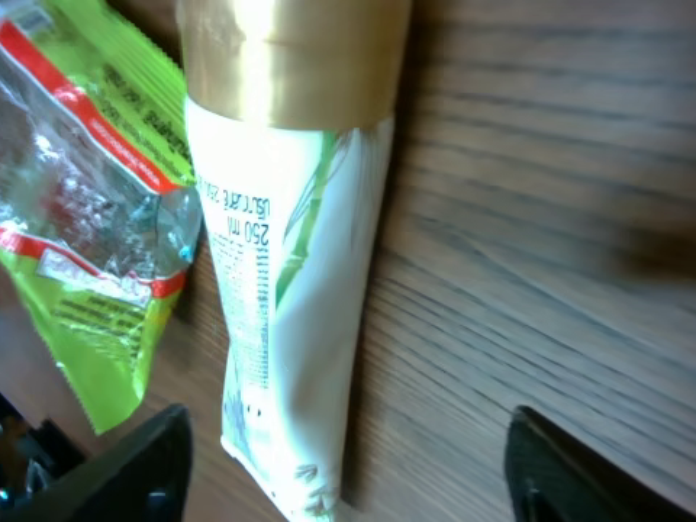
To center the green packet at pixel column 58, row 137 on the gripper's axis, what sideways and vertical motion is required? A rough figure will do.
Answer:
Left 10 centimetres / up 4 centimetres.
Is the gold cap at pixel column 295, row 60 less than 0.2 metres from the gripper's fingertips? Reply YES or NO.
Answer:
YES.
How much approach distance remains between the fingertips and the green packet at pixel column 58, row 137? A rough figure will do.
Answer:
10 centimetres.
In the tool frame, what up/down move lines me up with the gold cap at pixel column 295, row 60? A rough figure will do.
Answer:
Up 7 centimetres.
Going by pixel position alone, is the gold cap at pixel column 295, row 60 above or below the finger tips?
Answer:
Above.
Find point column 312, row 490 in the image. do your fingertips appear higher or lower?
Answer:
Higher.
